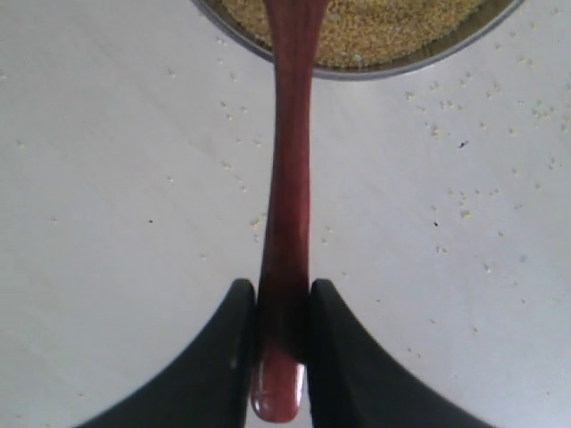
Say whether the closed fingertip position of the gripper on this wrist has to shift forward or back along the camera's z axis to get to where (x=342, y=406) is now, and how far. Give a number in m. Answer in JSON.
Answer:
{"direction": "back", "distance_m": 0.055}

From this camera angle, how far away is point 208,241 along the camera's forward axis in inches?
9.15

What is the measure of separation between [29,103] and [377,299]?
20.3 centimetres

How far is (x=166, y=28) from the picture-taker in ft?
0.65

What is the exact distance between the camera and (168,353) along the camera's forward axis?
0.26m

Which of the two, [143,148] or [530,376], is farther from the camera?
[530,376]

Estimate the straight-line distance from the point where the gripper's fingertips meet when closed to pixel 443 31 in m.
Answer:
0.11

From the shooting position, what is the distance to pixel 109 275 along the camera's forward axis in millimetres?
238

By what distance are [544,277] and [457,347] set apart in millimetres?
62

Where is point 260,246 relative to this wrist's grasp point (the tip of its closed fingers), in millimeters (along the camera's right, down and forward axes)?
(-12, -4, 114)

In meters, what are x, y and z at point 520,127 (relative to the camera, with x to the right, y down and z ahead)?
(0.115, -0.033, 0.216)

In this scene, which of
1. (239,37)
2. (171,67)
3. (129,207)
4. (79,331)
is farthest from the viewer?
(79,331)

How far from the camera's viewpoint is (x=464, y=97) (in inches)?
8.30

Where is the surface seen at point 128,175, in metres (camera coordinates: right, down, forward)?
(-0.078, -0.010, 0.220)

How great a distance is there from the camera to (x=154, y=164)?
0.718ft

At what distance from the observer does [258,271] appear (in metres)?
0.24

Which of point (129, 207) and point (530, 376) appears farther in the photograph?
point (530, 376)

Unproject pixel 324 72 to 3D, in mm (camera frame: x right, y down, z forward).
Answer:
(14, -41, 147)

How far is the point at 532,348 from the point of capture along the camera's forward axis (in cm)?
25.9

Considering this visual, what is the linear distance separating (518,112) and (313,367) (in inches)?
6.90

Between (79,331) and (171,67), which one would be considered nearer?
(171,67)

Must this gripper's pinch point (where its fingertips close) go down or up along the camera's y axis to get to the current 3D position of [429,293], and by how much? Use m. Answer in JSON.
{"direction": "down", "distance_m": 0.023}

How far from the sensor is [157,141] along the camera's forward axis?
21.5 cm

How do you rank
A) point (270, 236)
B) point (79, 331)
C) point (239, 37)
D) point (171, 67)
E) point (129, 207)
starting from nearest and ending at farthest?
point (270, 236)
point (239, 37)
point (171, 67)
point (129, 207)
point (79, 331)

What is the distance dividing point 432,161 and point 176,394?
0.18m

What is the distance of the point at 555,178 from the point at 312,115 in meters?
0.13
